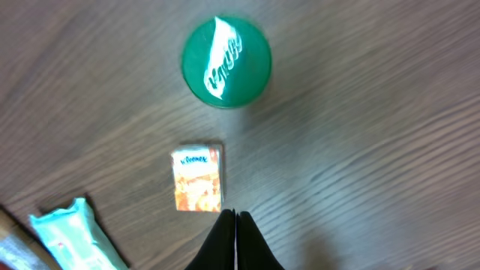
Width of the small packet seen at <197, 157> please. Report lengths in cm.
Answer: 5.0
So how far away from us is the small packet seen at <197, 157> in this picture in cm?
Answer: 25.6
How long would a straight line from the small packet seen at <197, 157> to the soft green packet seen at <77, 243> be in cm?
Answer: 19.7
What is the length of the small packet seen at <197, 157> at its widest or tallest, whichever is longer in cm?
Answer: 7.5
